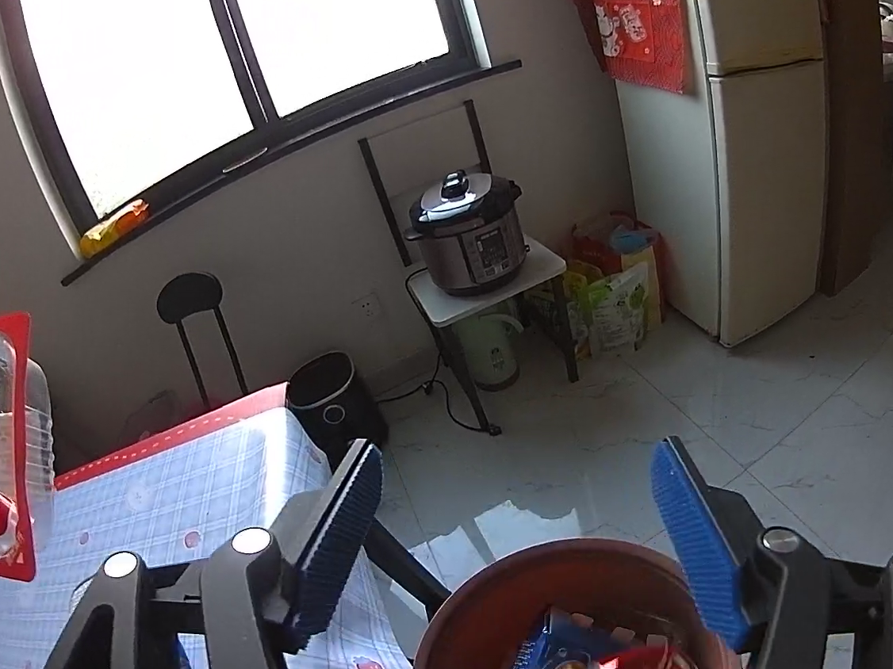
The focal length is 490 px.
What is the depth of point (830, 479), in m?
1.025
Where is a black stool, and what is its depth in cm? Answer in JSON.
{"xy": [192, 292], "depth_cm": 110.2}
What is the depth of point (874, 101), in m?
1.192
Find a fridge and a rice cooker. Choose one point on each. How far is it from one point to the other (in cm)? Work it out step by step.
Fridge: at (730, 160), depth ≈ 110.7 cm
Rice cooker: at (465, 227), depth ≈ 115.5 cm
Difference across the image ≈ 68.7 cm
Depth difference = 115.5 - 110.7 = 4.8 cm
Total distance = sqrt(difference across the image^2 + depth difference^2) = sqrt(68.7^2 + 4.8^2) = 68.9 cm
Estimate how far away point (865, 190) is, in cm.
136.8
